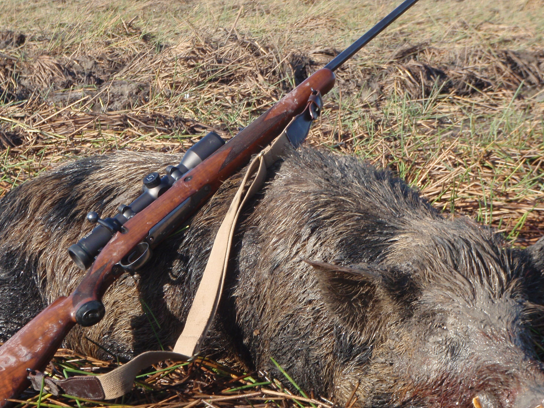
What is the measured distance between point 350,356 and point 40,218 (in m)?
1.83

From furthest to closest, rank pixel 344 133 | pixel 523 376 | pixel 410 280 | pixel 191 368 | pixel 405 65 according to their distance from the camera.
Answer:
pixel 405 65 → pixel 344 133 → pixel 191 368 → pixel 410 280 → pixel 523 376

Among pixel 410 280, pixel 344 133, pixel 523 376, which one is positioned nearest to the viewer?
pixel 523 376

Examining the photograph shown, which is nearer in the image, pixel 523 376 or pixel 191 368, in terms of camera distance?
pixel 523 376

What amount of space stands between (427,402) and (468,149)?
9.55ft

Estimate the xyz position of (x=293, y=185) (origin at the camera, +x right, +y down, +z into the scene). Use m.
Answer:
(0.11, -0.09, 2.71)

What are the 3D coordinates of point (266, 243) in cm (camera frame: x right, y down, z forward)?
(-3, 19, 260)

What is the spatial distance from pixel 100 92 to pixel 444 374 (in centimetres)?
497

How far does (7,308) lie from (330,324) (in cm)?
179

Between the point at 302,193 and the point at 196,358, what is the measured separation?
3.29 feet

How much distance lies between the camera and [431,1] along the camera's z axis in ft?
44.1

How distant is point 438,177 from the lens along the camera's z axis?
435cm

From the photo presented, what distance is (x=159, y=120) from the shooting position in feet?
16.9

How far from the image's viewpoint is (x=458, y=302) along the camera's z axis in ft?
7.03

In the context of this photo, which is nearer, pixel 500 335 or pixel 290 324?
pixel 500 335

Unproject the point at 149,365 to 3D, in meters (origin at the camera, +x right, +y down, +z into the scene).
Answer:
(-0.54, 0.70, 2.32)

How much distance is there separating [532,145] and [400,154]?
1095 mm

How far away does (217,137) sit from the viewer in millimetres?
2840

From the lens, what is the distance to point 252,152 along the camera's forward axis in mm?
2871

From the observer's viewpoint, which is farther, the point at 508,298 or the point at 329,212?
the point at 329,212

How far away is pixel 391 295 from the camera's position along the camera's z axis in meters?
2.21

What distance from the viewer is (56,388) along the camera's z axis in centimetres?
228

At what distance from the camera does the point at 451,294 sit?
217 cm
